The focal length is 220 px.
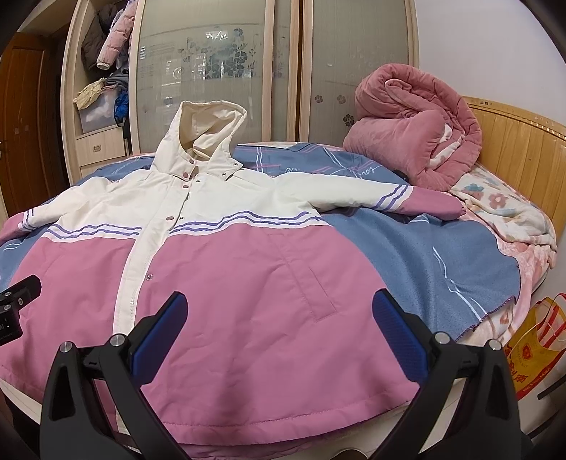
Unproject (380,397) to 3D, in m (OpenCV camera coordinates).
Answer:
(0.079, 0.136, 0.128)

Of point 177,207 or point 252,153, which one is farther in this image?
point 252,153

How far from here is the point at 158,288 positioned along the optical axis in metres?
0.204

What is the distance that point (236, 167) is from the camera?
0.556 meters

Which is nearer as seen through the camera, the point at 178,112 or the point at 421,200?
the point at 421,200

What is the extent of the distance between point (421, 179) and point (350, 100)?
0.804m

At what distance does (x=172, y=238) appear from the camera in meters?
0.284

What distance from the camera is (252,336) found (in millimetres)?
176

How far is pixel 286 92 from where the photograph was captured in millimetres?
1087

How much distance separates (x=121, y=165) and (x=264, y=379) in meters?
1.032

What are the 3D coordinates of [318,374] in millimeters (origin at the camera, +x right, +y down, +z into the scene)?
(29, 117, 150)

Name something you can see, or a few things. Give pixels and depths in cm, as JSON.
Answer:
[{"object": "rolled pink quilt", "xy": [417, 131], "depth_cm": 64.2}]

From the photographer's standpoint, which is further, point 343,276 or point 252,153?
point 252,153

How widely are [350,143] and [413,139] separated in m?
0.384

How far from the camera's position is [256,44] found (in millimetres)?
882

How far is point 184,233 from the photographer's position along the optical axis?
0.299 meters

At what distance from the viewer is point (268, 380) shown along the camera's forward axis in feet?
0.482

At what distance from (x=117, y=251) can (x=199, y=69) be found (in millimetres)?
1135
